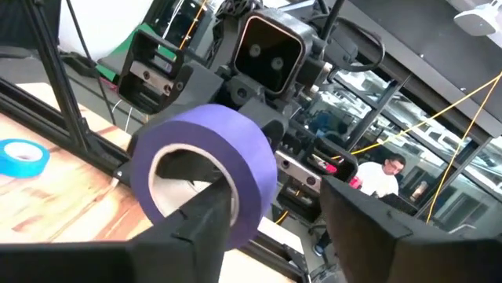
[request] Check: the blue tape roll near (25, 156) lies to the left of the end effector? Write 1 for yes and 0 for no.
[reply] 1
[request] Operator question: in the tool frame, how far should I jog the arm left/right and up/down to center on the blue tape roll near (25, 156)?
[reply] 13.9 in to the left; 3.8 in down.
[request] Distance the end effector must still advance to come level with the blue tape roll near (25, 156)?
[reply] 9.7 in.
